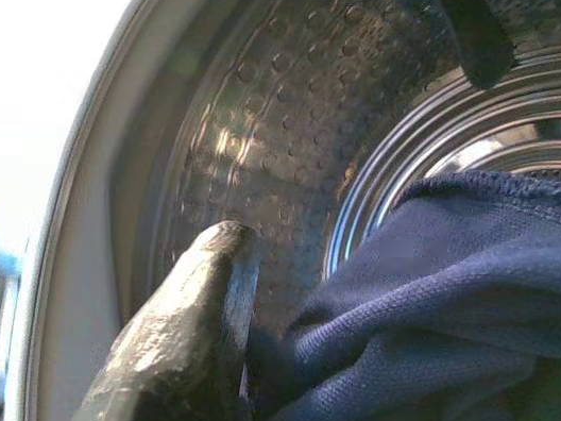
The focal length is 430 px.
more distant: pixel (82, 133) or pixel (278, 182):
pixel (278, 182)
more distant: pixel (327, 340) or pixel (111, 113):
pixel (111, 113)
more distant: pixel (247, 29) or pixel (242, 195):
pixel (242, 195)
real distance pixel (278, 182) to pixel (242, 195):
0.065m
pixel (319, 407) distance from viewpoint:
0.070m
